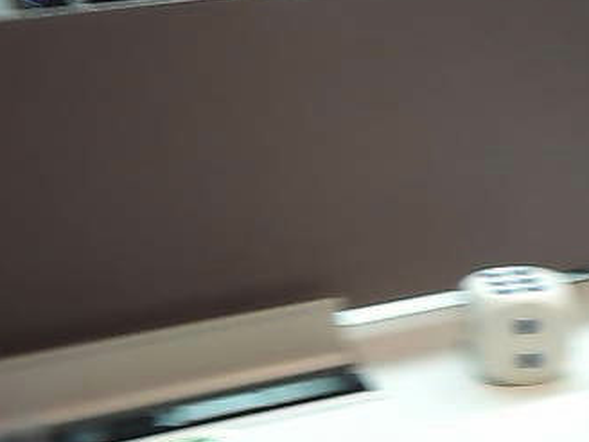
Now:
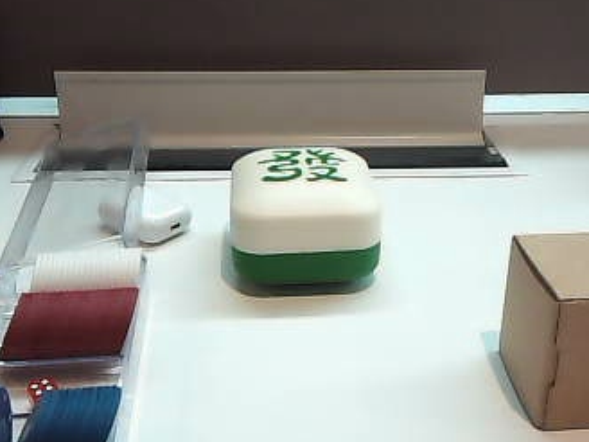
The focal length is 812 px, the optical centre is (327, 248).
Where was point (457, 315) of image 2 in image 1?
out of view
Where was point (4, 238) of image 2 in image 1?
out of view
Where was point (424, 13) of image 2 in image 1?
[280, 256]
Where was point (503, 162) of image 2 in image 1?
[371, 384]
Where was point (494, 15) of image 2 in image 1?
[341, 247]
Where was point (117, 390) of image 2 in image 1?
out of view
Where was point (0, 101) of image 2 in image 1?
out of view
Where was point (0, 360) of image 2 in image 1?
out of view
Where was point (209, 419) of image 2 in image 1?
out of view
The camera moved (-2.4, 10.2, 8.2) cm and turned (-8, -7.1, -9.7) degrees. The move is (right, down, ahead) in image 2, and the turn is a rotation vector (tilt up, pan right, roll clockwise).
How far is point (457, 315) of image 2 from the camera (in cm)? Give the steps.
In image 1: out of view, so can't triangulate
Estimated depth ~ 45.0 cm
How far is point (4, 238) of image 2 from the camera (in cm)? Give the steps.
In image 1: out of view, so can't triangulate
Estimated depth ~ 53.1 cm
